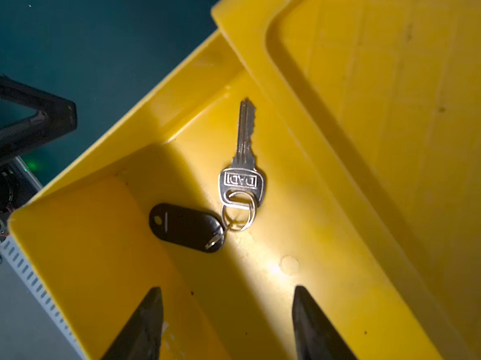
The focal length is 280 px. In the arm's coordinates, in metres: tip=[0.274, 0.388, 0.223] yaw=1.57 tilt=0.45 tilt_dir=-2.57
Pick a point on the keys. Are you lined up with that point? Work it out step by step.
Keys: pixel (242, 170)
Going straight down, the gripper lands at: (249, 242)
Error right in the picture ~ -0.003 m
Error up in the picture ~ 0.038 m
Picture right, in the arm's axes = (cos(yaw), sin(yaw)) = (cos(1.57), sin(1.57)) = (0.001, 1.000)
Picture up, in the arm's axes = (-sin(yaw), cos(yaw)) = (-1.000, 0.001)
Move = error right * picture right + error up * picture up = -0.003 * (0.001, 1.000) + 0.038 * (-1.000, 0.001) = (-0.038, -0.003) m
Target = tip + move = (0.274, 0.388) + (-0.038, -0.003) = (0.236, 0.385) m
Length of the move = sqrt((-0.038)**2 + (-0.003)**2) = 0.038 m
Lined up (within 0.02 m)? 0.038 >= 0.02, so no
